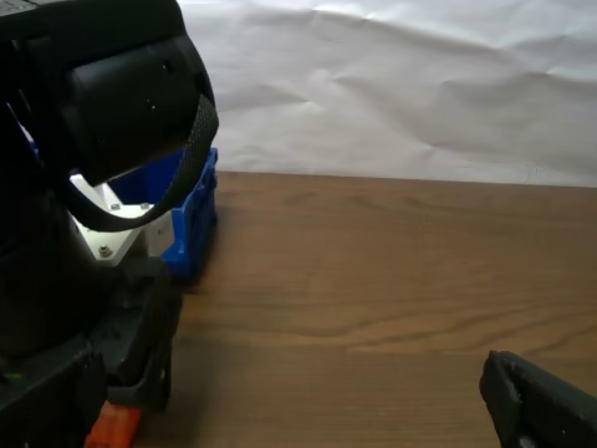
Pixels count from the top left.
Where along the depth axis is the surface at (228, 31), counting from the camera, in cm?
Depth: 50.2 cm.

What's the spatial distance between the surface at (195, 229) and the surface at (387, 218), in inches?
Close to 9.7 in.

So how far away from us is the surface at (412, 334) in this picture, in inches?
Around 13.5 in.

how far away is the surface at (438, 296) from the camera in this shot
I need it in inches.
The depth is 15.2 in.

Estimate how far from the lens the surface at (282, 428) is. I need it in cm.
It's about 26.2 cm away.

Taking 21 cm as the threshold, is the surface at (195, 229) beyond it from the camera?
yes

